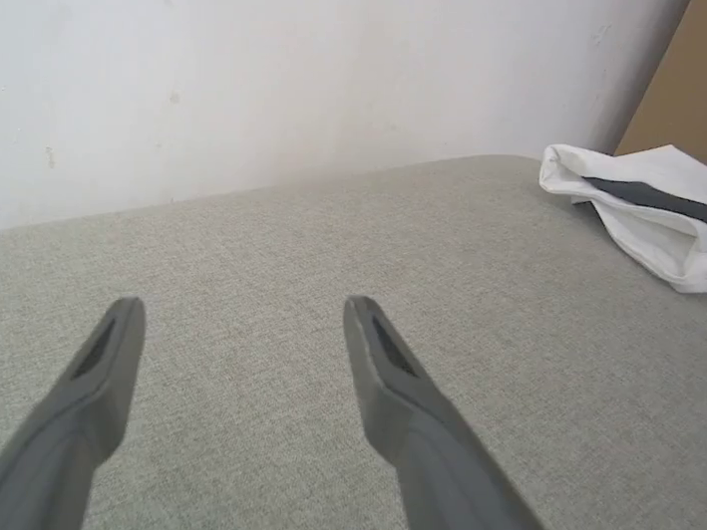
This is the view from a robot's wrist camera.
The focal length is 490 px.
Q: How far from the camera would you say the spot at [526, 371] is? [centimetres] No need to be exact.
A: 26 centimetres
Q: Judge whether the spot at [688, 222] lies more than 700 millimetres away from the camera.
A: Nope
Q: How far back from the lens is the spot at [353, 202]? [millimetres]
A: 405 millimetres
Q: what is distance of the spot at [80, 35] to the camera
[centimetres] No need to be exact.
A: 38 centimetres
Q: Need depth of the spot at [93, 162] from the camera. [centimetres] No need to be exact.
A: 44 centimetres
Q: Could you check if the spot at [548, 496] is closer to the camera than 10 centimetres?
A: Nope
